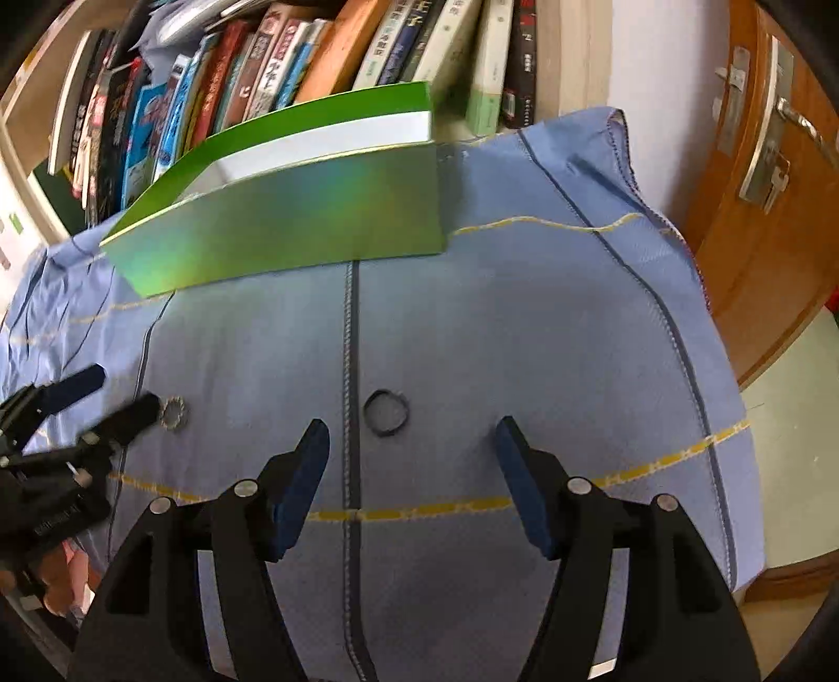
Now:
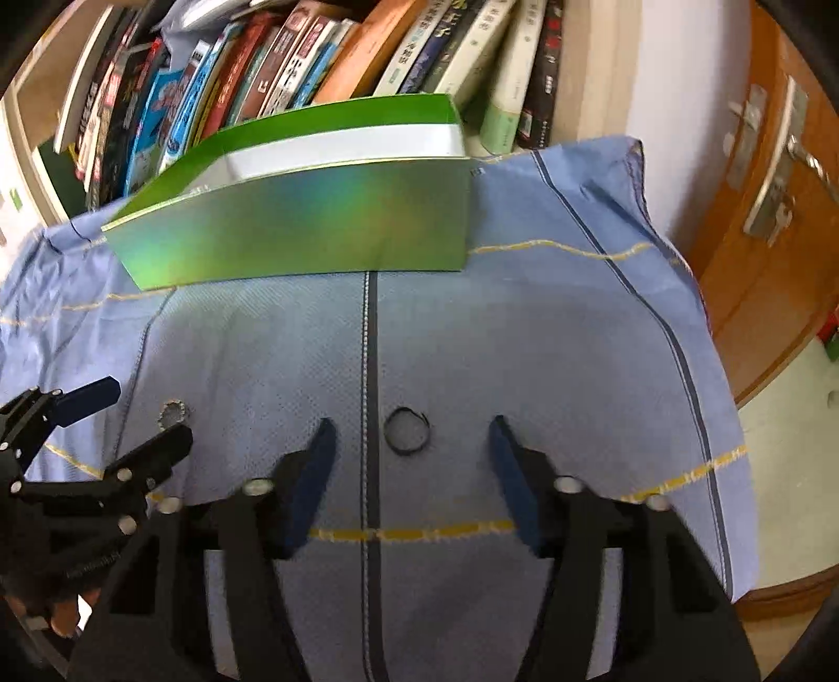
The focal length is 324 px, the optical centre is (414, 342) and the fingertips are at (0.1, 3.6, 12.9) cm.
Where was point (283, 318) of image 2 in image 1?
[272, 313]
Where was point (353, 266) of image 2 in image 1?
[336, 257]
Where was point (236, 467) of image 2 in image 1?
[231, 460]
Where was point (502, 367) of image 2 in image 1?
[482, 347]
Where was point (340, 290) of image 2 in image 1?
[324, 282]
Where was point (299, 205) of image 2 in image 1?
[285, 202]
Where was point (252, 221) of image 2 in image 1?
[242, 221]
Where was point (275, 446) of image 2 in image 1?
[266, 436]
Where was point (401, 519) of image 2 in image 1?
[381, 499]
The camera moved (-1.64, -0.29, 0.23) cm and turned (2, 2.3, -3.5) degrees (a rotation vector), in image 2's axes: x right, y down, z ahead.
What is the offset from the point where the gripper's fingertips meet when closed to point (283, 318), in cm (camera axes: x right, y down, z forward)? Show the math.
Same point in image 1: (272, 313)
Lens distortion: too large to triangulate
Estimated depth ≈ 17.7 cm
Right of the camera ≈ -7.7 cm
Down from the camera ≈ -1.4 cm
Offset = (right, down, depth) - fingertips = (-7.7, -1.4, 17.7) - (0.1, 3.6, 12.9) = (-7.8, -5.0, 4.8) cm
Is that point where the fingertips would close? no
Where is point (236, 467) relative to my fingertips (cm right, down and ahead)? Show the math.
Same point in image 1: (231, 460)
Lens distortion: too large to triangulate
Estimated depth ≈ 12.5 cm
Right of the camera ≈ -8.2 cm
Down from the camera ≈ 5.8 cm
Offset = (right, down, depth) - fingertips = (-8.2, 5.8, 12.5) - (0.1, 3.6, 12.9) = (-8.3, 2.2, -0.4) cm
Is that point where the fingertips would close? no
